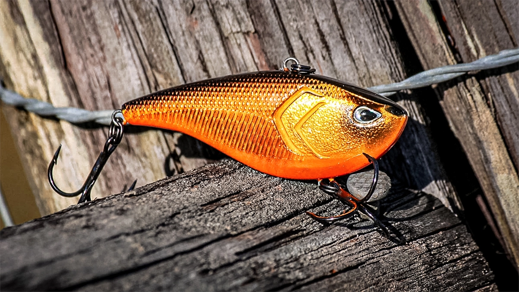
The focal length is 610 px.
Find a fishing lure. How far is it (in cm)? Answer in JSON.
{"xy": [271, 126], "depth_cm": 15.8}
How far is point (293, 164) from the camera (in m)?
0.157
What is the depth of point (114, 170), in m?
0.193
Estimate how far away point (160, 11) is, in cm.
18.4
